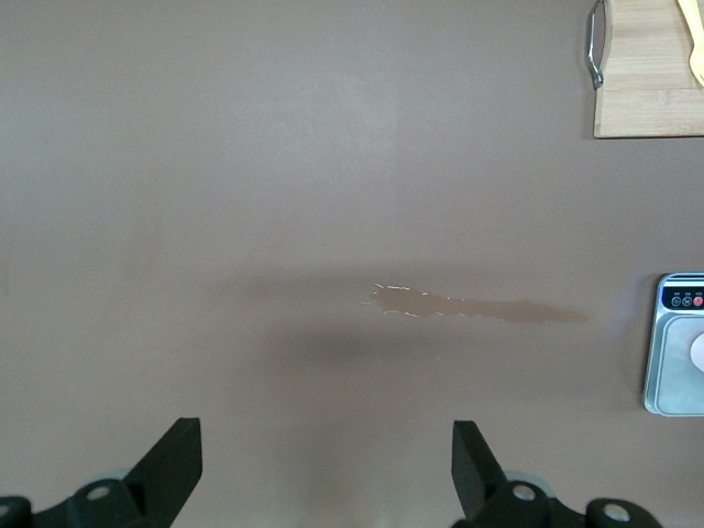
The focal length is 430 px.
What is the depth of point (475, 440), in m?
0.131
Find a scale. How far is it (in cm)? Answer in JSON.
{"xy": [671, 369], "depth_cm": 56.9}
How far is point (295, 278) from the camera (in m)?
0.582
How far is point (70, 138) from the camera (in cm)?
54.8
